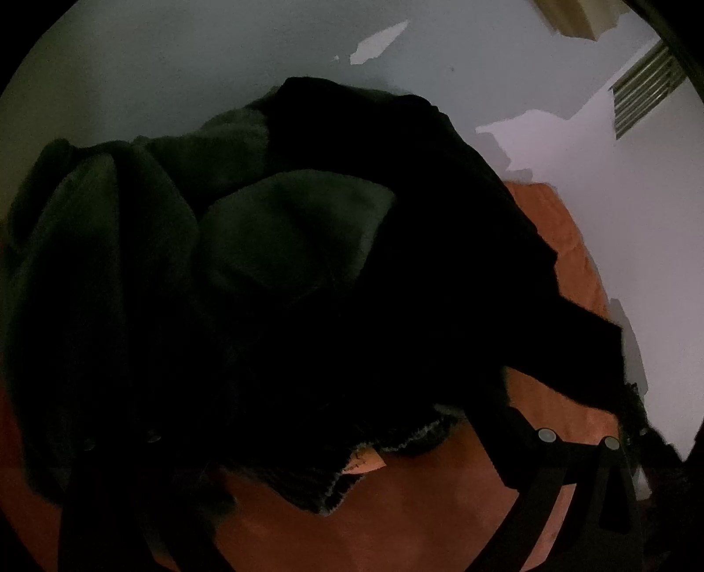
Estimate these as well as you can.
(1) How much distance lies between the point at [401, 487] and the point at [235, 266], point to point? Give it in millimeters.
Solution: 204 millimeters
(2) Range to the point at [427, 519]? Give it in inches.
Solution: 6.9 inches
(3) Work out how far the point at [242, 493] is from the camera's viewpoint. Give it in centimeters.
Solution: 13.5 centimeters
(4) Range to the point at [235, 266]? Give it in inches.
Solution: 4.3 inches
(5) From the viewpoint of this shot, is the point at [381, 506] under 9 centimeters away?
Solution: nope
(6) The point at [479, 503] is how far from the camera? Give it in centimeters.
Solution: 20.0 centimeters
